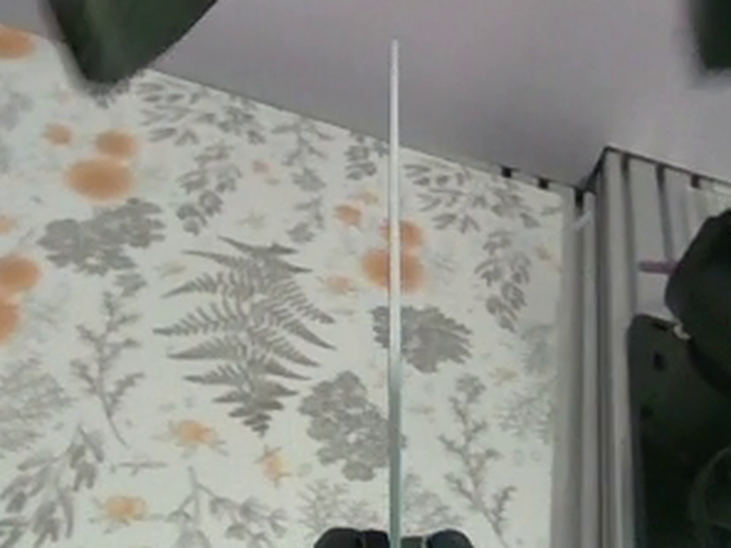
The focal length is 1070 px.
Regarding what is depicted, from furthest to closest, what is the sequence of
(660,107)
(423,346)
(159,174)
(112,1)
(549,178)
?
1. (549,178)
2. (660,107)
3. (159,174)
4. (423,346)
5. (112,1)

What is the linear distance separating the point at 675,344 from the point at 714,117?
0.814 feet

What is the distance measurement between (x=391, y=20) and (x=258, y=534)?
0.451 metres

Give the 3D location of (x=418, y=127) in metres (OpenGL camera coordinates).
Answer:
(0.044, 0.121, -0.874)

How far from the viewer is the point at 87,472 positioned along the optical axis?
0.513 metres

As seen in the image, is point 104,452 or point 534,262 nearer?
point 104,452

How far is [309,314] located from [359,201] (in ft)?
0.417

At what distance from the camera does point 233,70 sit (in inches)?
34.24

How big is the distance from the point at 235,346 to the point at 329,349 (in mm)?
54

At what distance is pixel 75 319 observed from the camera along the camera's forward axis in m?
0.585

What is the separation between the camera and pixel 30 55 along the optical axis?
775 millimetres

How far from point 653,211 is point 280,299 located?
0.326m

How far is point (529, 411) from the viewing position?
617mm

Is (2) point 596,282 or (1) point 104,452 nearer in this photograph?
(1) point 104,452

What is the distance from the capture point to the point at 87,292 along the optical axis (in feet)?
1.977

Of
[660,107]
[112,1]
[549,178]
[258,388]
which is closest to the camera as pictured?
[112,1]

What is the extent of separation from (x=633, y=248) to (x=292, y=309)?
0.271 meters

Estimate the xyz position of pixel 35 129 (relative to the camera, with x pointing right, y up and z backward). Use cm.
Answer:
(-21.9, 9.6, -70.6)

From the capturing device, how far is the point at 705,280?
534 mm

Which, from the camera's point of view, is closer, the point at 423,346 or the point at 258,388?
the point at 258,388

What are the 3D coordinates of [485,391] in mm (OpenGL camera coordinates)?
(69, -66, -620)

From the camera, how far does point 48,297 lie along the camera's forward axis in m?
0.594

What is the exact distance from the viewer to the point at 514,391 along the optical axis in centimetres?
62.6
